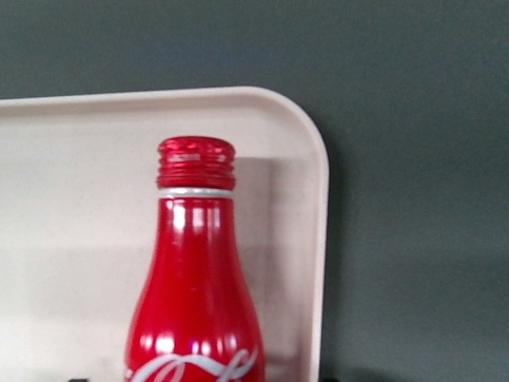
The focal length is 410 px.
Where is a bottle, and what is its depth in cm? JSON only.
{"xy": [195, 358], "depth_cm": 13.1}
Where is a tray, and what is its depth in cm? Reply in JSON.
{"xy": [20, 203], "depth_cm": 20.1}
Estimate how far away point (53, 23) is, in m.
0.193
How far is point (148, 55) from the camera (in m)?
0.182
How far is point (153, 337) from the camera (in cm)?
13.5
